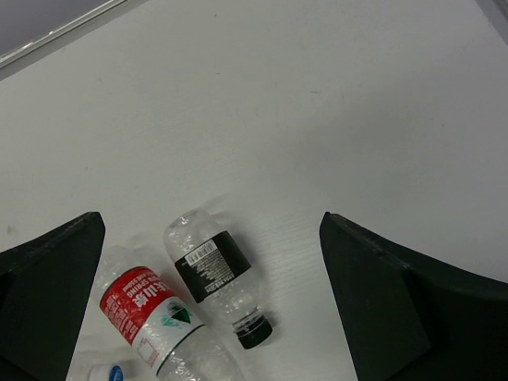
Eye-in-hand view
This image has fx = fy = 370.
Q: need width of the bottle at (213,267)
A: roughly 2.3 inches
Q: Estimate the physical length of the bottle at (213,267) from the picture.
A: roughly 5.2 inches
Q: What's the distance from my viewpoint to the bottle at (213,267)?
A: roughly 12.8 inches
